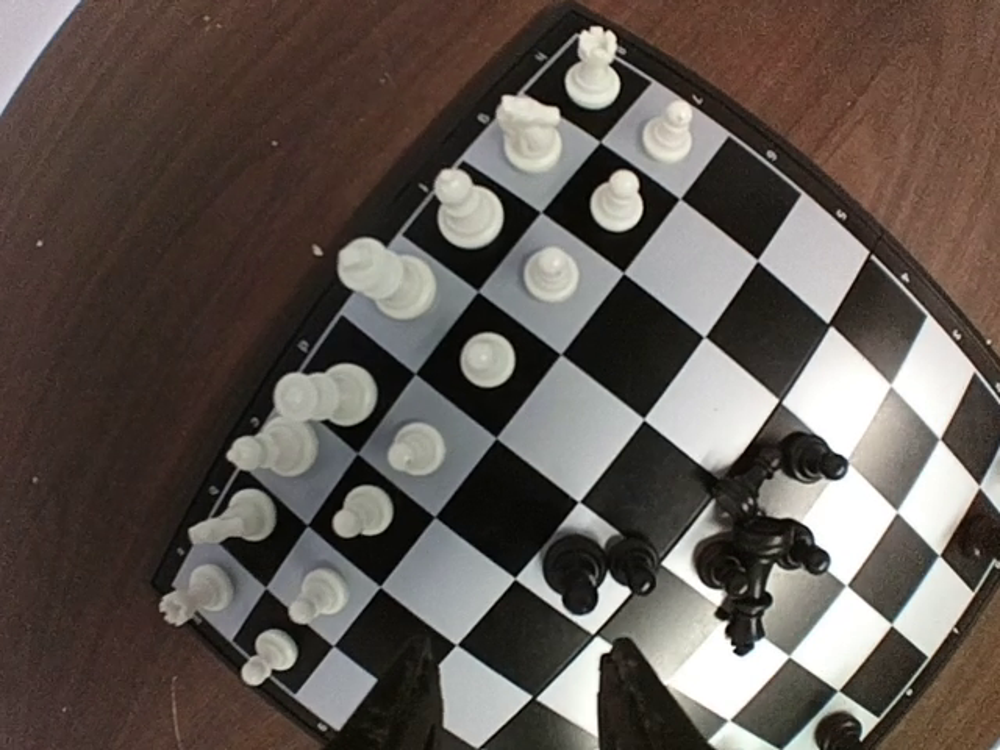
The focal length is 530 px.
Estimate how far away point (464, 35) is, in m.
0.175
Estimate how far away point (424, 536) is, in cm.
15.9
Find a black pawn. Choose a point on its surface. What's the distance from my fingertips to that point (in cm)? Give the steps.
Where the fingertips would meet: pixel (520, 663), depth: about 9.3 cm
Black pawn: pixel (633, 561), depth: about 14.5 cm
Ahead = object depth - fingertip depth = 14.5 - 9.3 = 5.2 cm
Right of the fingertips: about 3.3 cm
Down from the fingertips: about -0.3 cm
Total distance = sqrt(ahead^2 + right^2 + down^2) = sqrt(5.2^2 + 3.3^2 + (-0.3)^2) = 6.2 cm
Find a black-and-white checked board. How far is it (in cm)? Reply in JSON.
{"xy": [758, 313], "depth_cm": 15.2}
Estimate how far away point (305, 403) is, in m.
0.122
